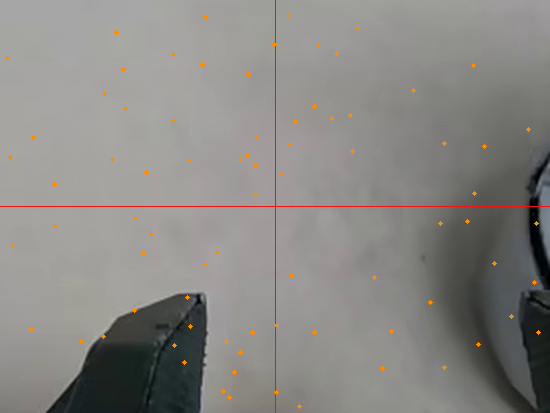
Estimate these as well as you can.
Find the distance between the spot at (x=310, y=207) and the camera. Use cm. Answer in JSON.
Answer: {"answer_cm": 19.1}
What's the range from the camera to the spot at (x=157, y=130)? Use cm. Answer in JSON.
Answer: {"answer_cm": 19.7}
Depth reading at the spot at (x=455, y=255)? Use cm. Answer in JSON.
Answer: {"answer_cm": 19.0}
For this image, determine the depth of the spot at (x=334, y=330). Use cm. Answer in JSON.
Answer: {"answer_cm": 16.9}
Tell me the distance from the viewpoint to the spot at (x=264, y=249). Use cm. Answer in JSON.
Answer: {"answer_cm": 18.0}
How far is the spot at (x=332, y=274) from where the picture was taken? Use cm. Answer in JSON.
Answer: {"answer_cm": 17.8}
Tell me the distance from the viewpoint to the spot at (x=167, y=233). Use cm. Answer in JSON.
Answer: {"answer_cm": 17.8}
